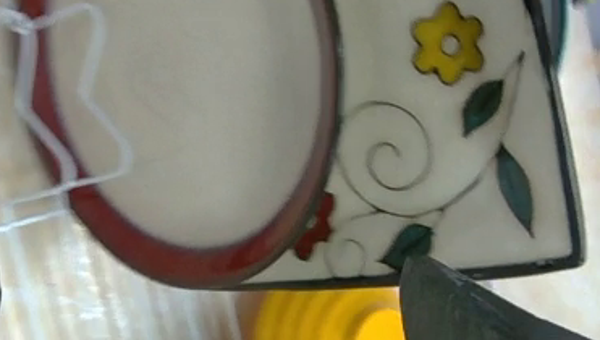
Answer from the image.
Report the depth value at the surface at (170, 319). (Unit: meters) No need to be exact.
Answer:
Roughly 0.43 m from the viewpoint.
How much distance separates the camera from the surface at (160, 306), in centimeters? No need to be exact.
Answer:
Maybe 42 cm.
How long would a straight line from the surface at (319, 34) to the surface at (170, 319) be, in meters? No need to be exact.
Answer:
approx 0.23 m
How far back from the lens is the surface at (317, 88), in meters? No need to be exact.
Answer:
Depth: 0.27 m.
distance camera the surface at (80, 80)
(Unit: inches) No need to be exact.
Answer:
It's about 14 in away.
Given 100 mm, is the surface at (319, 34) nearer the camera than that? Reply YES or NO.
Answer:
NO
